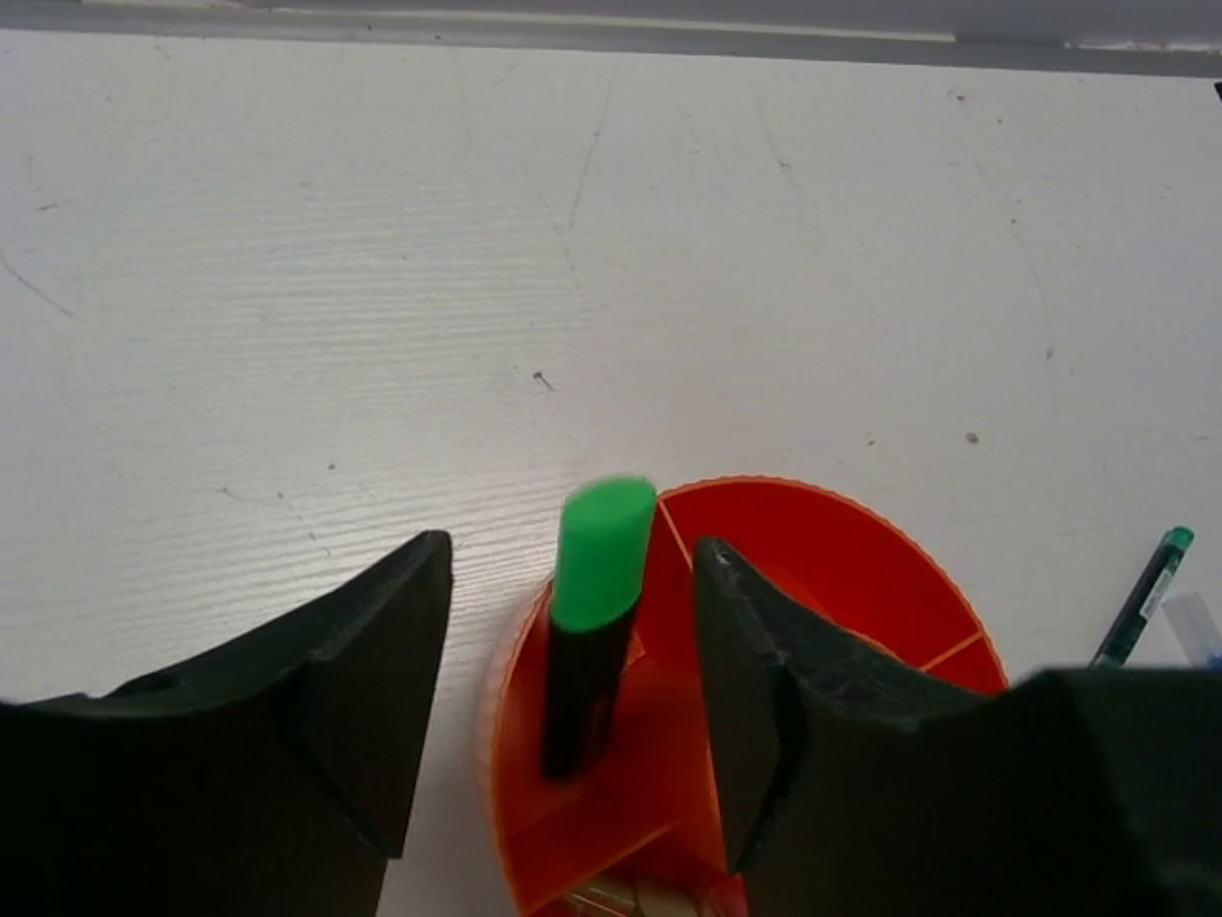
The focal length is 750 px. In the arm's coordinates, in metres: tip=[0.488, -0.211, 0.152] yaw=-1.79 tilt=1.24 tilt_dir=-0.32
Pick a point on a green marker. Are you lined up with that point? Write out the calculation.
Green marker: pixel (596, 608)
Going straight down, the gripper lands at: (559, 560)
Offset right in the image ≈ 0.011 m
Offset up in the image ≈ -0.009 m
Image right, in the arm's axes = (cos(yaw), sin(yaw)) = (cos(-1.79), sin(-1.79)) = (-0.217, -0.976)
Image up, in the arm's axes = (-sin(yaw), cos(yaw)) = (0.976, -0.217)
Move = offset right × image right + offset up × image up = 0.011 × (-0.217, -0.976) + (-0.009) × (0.976, -0.217) = (-0.011, -0.009) m
New position = tip + move = (0.488, -0.211) + (-0.011, -0.009) = (0.477, -0.220) m
Length of the move = √((-0.011)² + (-0.009)²) = 0.014 m
Lined up (within 0.02 m)? 0.014 < 0.02, so yes
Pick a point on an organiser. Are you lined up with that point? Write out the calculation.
Organiser: pixel (850, 574)
Going straight down, the gripper lands at: (559, 560)
Offset right in the image ≈ 0.103 m
Offset up in the image ≈ 0.012 m
Image right, in the arm's axes = (cos(yaw), sin(yaw)) = (cos(-1.79), sin(-1.79)) = (-0.217, -0.976)
Image up, in the arm's axes = (-sin(yaw), cos(yaw)) = (0.976, -0.217)
Move = offset right × image right + offset up × image up = 0.103 × (-0.217, -0.976) + 0.012 × (0.976, -0.217) = (-0.011, -0.103) m
New position = tip + move = (0.488, -0.211) + (-0.011, -0.103) = (0.477, -0.314) m
Length of the move = √((-0.011)² + (-0.103)²) = 0.104 m
Lined up (within 0.02 m)? 0.104 ≥ 0.02, so no
